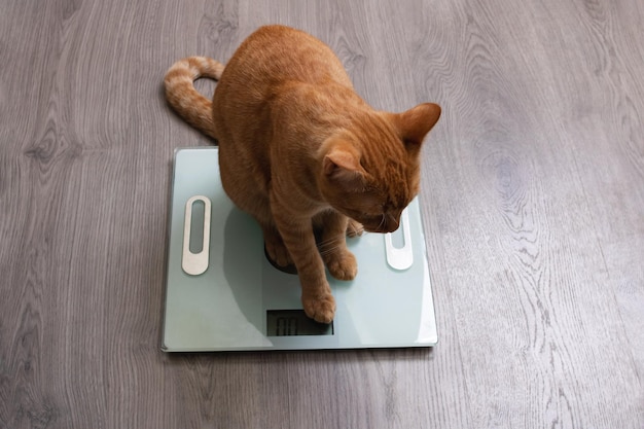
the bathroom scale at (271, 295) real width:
30.8cm.
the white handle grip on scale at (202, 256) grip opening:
3.0cm.
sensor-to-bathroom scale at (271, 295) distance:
96.9cm.
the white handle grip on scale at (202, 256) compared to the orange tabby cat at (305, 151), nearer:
The orange tabby cat.
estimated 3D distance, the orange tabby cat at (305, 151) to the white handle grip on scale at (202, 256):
24.9cm.
